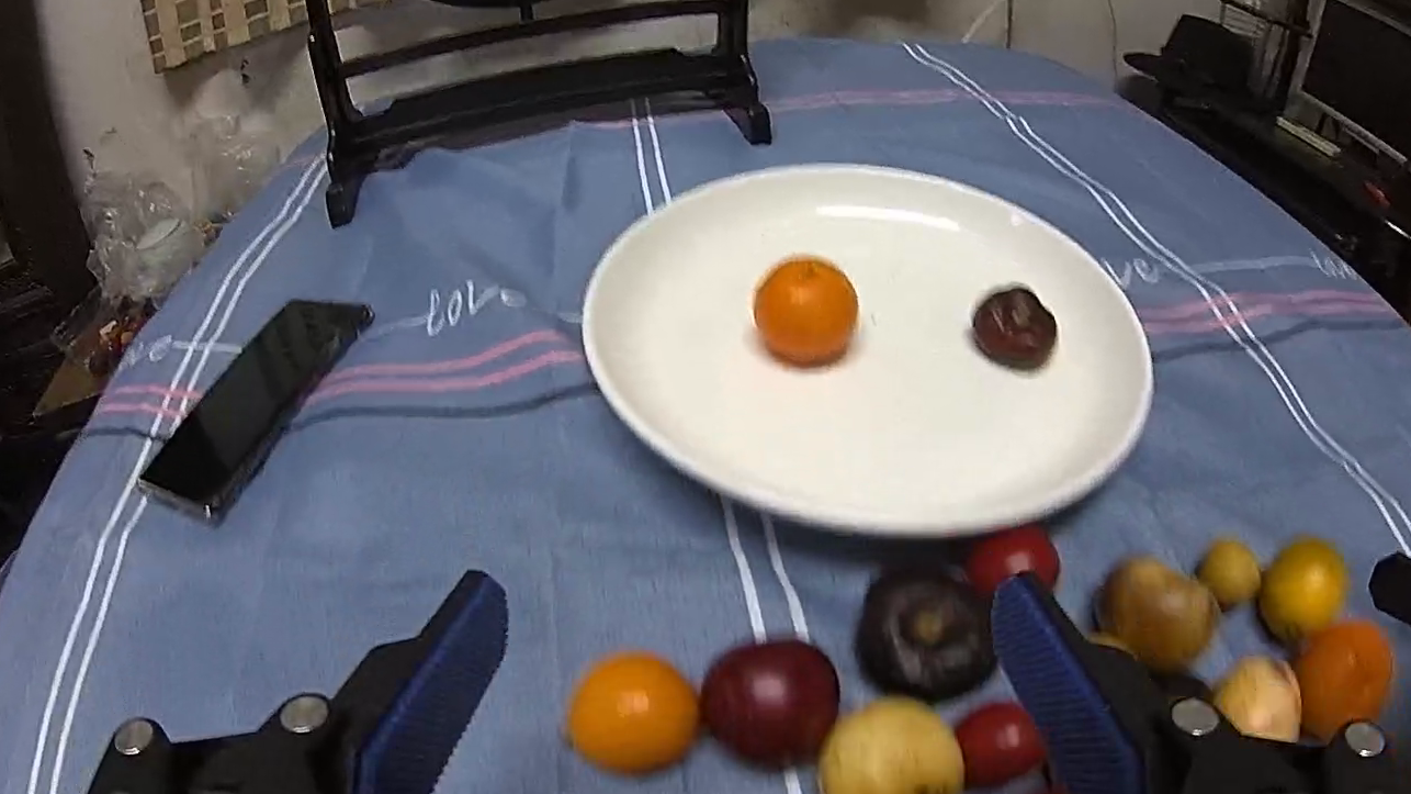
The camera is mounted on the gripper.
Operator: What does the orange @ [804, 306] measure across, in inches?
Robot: Roughly 1.8 inches
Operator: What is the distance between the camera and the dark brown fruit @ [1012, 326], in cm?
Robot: Roughly 28.9 centimetres
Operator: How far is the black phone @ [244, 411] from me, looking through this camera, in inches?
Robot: Roughly 10.7 inches
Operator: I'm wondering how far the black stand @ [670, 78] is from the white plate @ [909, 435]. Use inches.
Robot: Roughly 15.7 inches
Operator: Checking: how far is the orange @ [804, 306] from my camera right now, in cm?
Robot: Roughly 27.7 centimetres
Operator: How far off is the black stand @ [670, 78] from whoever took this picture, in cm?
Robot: Roughly 52.1 centimetres
